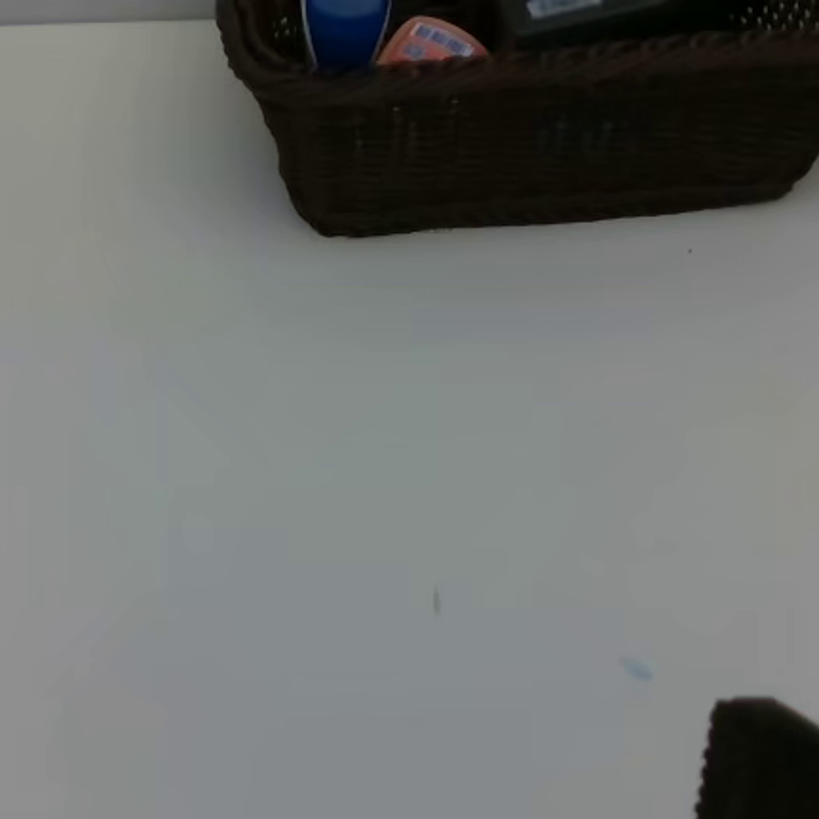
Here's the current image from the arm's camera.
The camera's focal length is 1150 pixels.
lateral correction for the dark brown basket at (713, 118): right
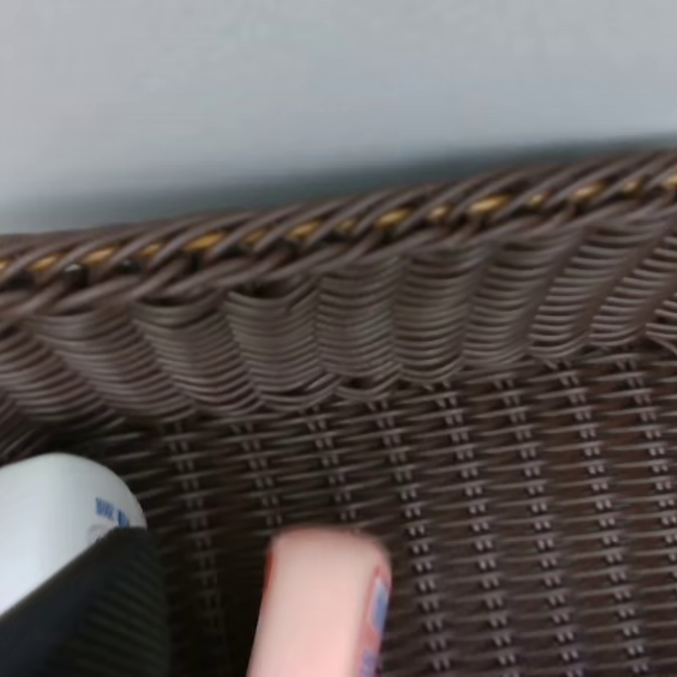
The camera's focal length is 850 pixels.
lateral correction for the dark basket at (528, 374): right
